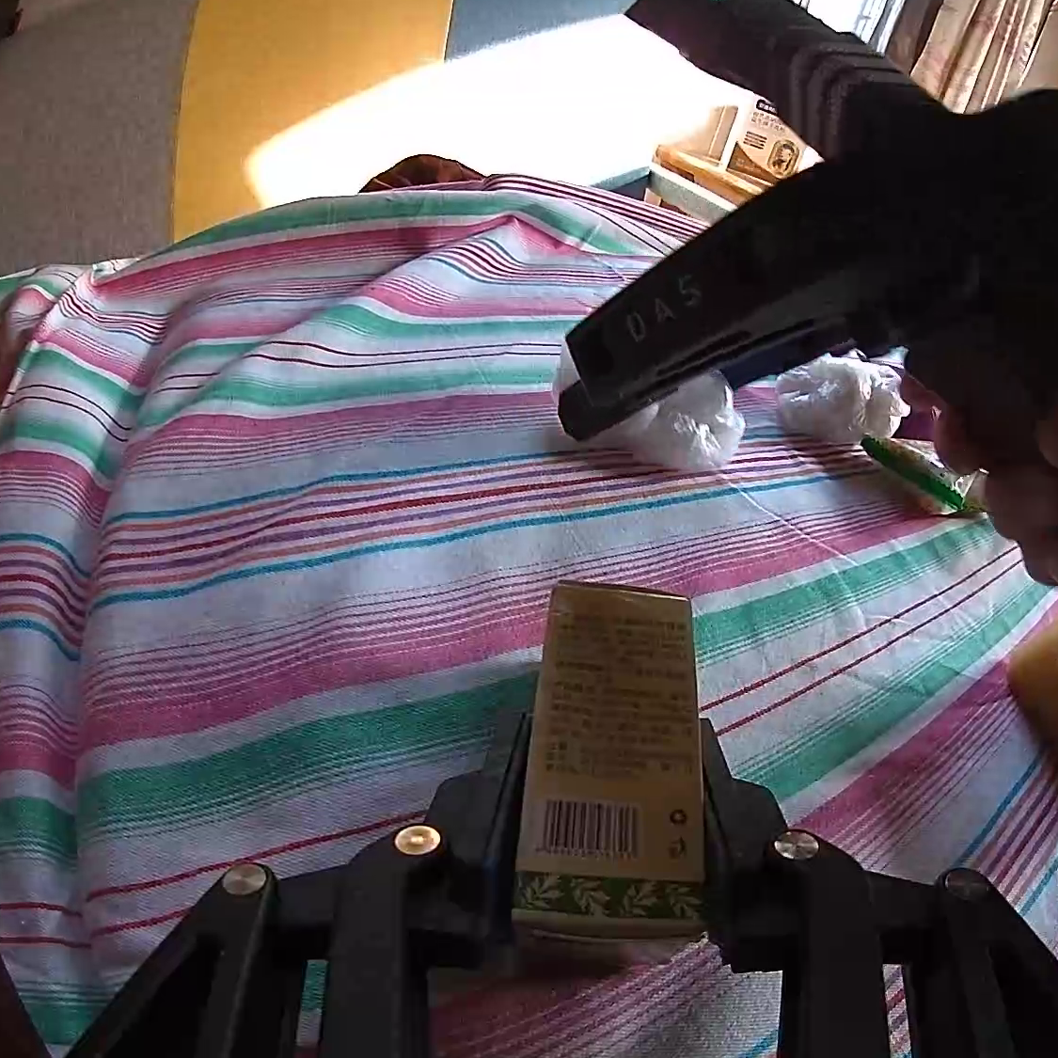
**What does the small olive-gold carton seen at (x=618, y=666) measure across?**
28 mm

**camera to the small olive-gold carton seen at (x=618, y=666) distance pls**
104 mm

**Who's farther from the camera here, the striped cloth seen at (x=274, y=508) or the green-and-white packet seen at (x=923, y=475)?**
the green-and-white packet

